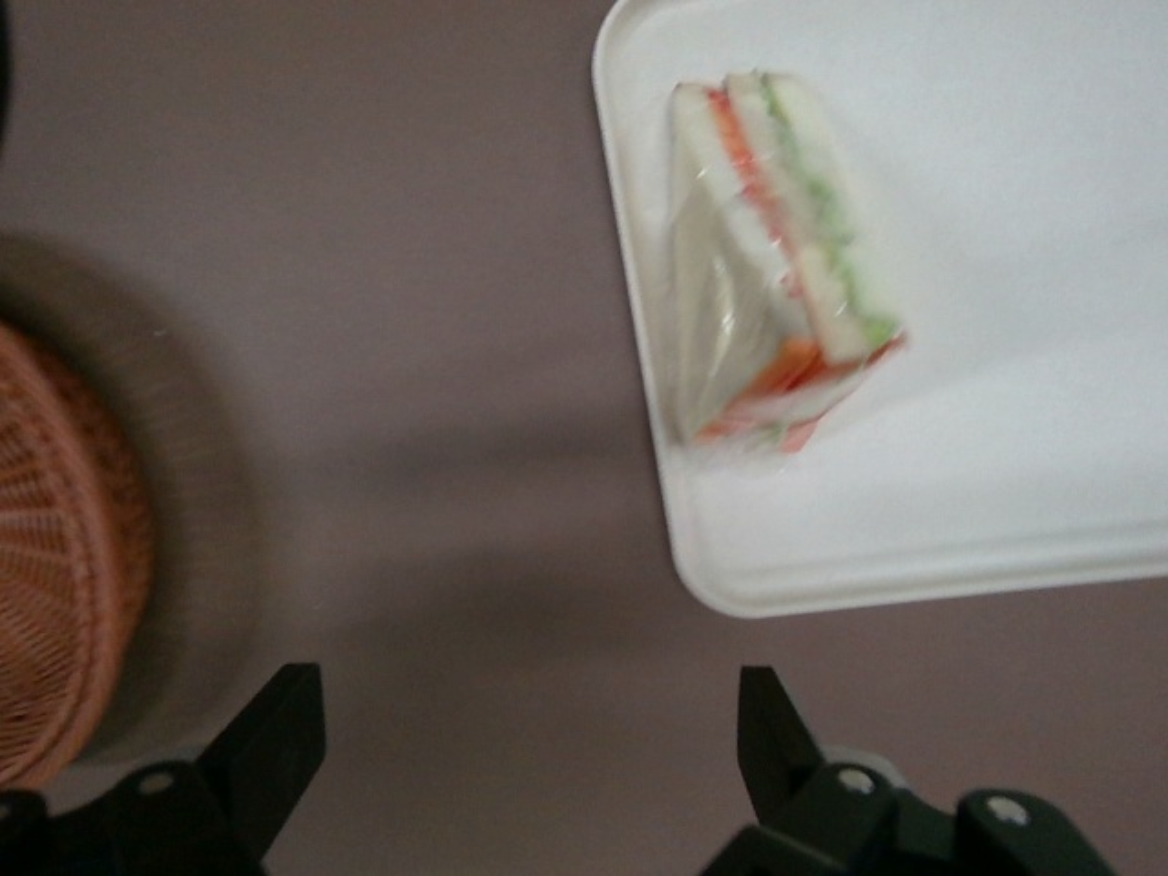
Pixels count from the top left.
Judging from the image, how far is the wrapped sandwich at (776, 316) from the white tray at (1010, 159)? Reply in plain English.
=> The distance is about 5.3 inches.
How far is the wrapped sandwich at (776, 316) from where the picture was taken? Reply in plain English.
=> About 8.4 inches from the camera.
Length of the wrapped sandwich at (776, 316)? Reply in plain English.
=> close to 5.7 inches
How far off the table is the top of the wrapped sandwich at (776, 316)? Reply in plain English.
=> It reaches 3.6 inches.
